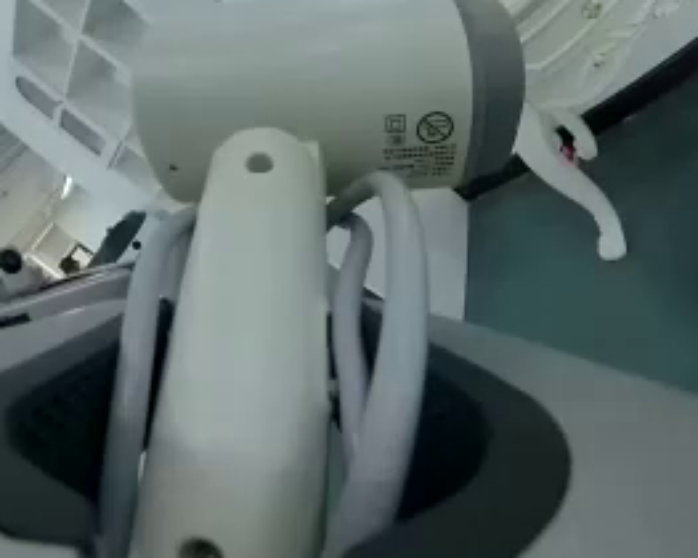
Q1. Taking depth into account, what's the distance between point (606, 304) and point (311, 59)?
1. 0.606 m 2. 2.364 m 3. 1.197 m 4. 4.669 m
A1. 3. 1.197 m

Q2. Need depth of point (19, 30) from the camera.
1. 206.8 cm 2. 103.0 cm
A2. 2. 103.0 cm

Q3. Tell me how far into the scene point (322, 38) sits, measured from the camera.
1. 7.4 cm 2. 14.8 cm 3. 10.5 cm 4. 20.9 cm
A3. 3. 10.5 cm

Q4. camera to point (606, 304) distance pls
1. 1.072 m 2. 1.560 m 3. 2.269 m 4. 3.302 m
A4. 1. 1.072 m

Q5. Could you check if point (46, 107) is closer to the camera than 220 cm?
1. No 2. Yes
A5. 2. Yes

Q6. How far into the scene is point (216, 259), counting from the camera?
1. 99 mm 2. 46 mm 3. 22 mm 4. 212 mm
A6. 1. 99 mm

